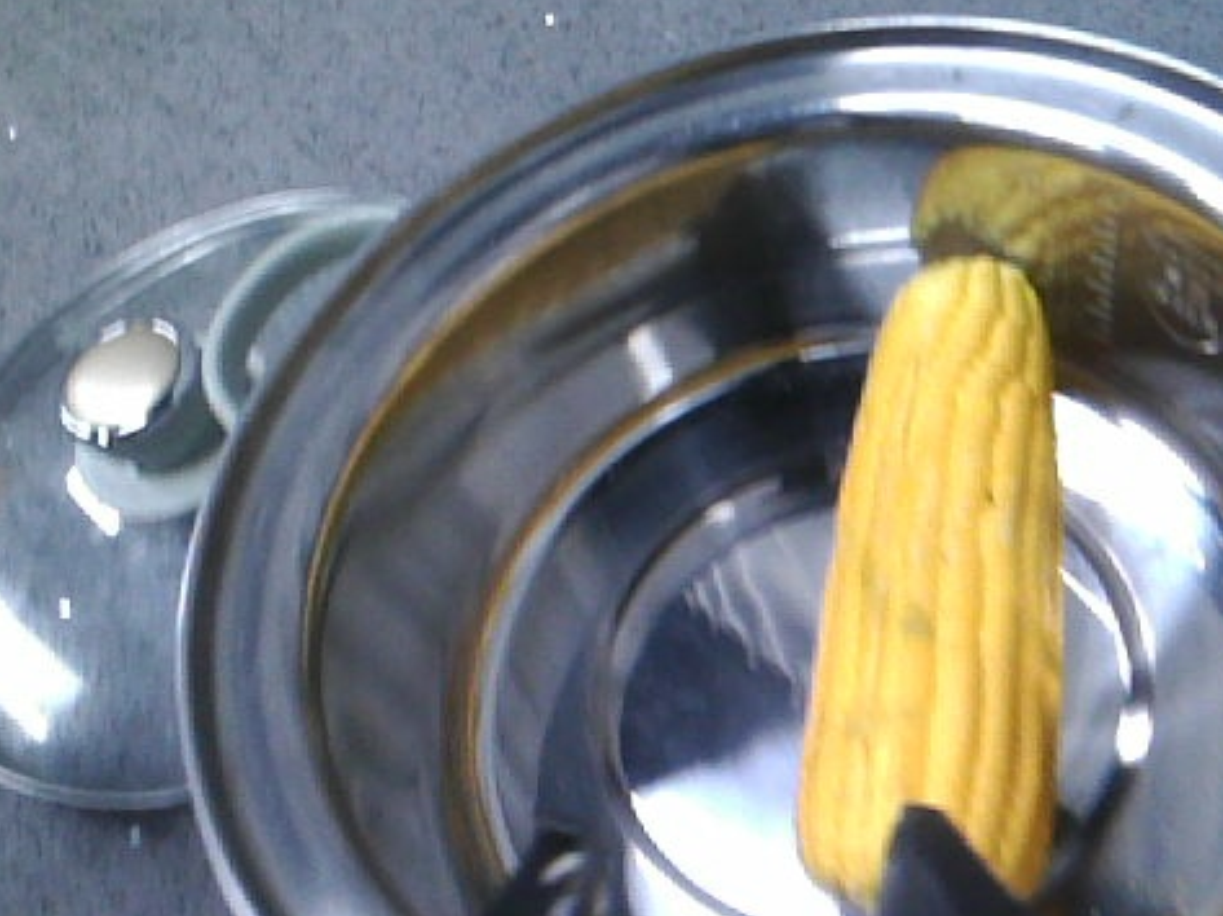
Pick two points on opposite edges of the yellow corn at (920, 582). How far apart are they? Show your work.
Real size ≈ 4.8 cm
Edge pixels: (826, 578), (1063, 589)
Size in the image = √((1063 - 826)² + (589 - 578)²) = 237 px
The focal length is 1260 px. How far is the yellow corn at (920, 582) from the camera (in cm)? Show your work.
Distance = focal length · real size / size in the image = 1260 · 4.8 / 237 = 25.5 cm
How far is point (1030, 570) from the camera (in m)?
0.252
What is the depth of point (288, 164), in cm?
48.7
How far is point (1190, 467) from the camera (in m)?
0.283
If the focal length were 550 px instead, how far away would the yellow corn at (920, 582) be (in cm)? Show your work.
Distance = focal length · real size / size in the image = 550 · 4.8 / 237 = 11.1 cm
